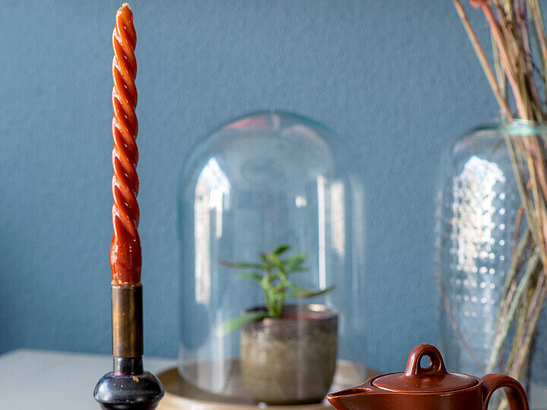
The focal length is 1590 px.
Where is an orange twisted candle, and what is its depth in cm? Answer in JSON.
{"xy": [124, 155], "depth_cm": 109.6}
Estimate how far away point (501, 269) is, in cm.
158.4
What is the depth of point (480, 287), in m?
1.602
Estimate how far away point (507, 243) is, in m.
1.577
